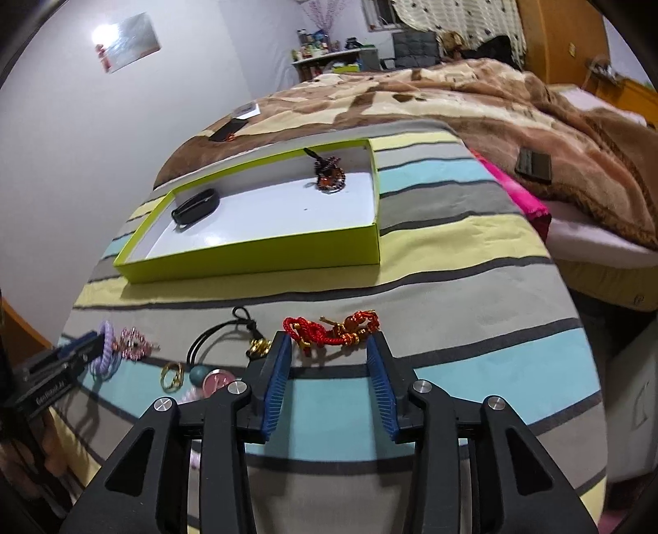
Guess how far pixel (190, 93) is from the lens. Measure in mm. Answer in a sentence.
It's roughly 1181 mm from the lens.
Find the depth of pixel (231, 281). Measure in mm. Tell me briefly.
About 188 mm.
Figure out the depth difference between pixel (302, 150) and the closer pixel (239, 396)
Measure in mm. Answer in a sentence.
I'd say 187 mm.
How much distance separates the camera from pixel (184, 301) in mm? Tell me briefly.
Close to 186 mm.
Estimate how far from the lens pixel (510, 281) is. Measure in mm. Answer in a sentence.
I'd say 127 mm.
